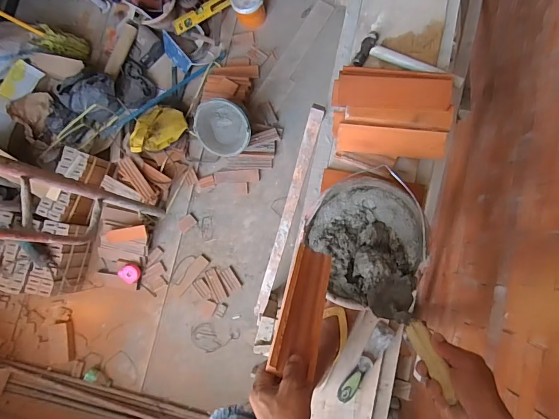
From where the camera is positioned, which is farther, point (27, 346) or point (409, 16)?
point (27, 346)

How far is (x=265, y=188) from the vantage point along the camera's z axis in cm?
191.7

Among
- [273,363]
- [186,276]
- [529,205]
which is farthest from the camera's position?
[186,276]

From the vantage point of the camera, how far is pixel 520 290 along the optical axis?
0.868m

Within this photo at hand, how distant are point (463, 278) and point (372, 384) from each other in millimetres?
591

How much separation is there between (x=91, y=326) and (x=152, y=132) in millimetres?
1040

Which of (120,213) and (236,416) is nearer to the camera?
(236,416)

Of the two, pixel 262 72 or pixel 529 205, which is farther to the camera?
pixel 262 72

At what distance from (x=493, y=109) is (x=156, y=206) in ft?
5.058

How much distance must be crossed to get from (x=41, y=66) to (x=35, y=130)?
330 millimetres

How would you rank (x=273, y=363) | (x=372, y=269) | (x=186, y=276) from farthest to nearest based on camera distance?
(x=186, y=276) > (x=372, y=269) > (x=273, y=363)

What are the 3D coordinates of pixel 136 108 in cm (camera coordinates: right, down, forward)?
(-73.8, -52.5, 198.9)

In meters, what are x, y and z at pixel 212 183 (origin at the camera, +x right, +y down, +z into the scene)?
(-0.339, -0.132, 1.954)

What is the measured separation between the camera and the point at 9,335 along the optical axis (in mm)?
2007

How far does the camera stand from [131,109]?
1998 millimetres

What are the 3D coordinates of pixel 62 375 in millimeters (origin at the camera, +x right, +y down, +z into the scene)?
(-1075, 826, 1925)

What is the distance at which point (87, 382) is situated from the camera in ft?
6.328

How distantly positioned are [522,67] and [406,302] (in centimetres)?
88.5

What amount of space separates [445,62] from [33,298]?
2.189 metres

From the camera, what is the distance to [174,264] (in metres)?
1.947

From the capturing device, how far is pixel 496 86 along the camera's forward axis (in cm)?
128.3

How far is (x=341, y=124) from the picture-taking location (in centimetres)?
84.6

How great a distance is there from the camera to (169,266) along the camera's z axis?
6.400 ft
